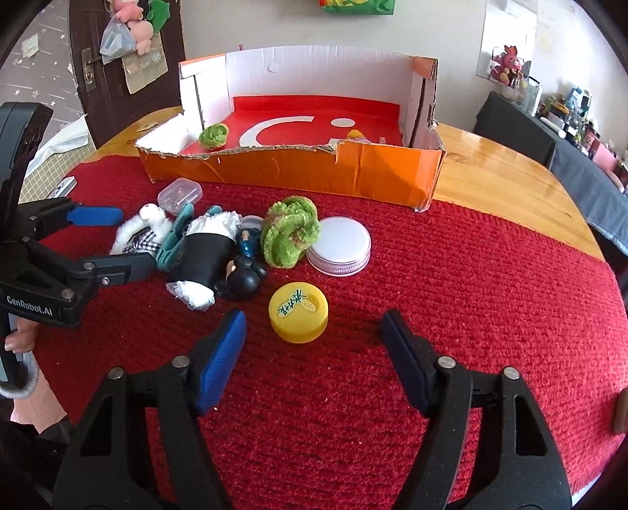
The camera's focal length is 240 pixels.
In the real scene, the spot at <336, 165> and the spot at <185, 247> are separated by 4.3 inches, point to point.
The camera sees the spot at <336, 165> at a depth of 6.0 inches.
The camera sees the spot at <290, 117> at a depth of 12.2 inches.
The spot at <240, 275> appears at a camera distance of 4.8 inches.
